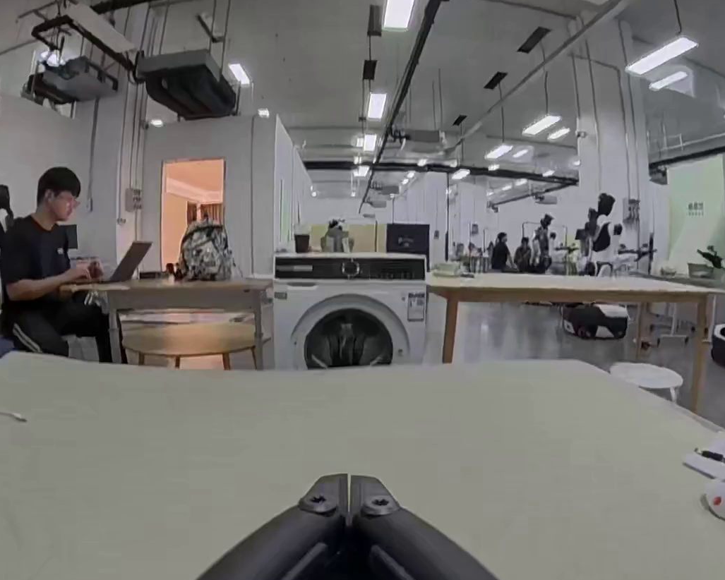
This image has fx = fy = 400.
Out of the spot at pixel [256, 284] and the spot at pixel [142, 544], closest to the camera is the spot at pixel [142, 544].
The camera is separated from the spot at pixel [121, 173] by 540 centimetres.
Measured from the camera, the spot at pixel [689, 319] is 371 centimetres away.
